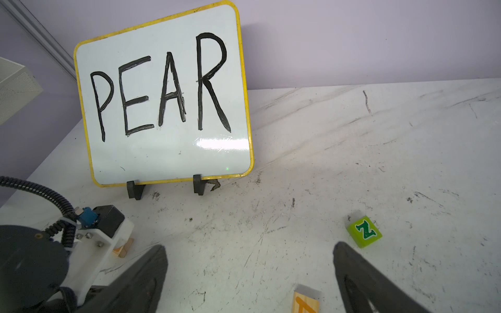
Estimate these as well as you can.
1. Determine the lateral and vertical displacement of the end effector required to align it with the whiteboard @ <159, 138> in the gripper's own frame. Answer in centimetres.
It's 17.1 centimetres left and 3.9 centimetres down.
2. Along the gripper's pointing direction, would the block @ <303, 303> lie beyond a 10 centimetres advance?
No
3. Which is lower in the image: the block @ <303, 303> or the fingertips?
The block @ <303, 303> is lower in the image.
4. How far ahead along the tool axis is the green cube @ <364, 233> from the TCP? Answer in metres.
About 0.107 metres.
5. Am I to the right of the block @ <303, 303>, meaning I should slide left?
No
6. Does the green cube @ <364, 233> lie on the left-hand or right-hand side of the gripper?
Right.
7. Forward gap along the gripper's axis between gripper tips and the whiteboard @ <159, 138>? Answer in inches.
The whiteboard @ <159, 138>: 9.8 inches.
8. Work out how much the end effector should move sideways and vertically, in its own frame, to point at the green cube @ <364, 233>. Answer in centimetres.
You'd move 15.8 centimetres right and 11.0 centimetres down.
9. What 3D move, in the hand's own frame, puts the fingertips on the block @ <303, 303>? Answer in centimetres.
Move 6.8 centimetres right, 16.1 centimetres down and 5.3 centimetres forward.
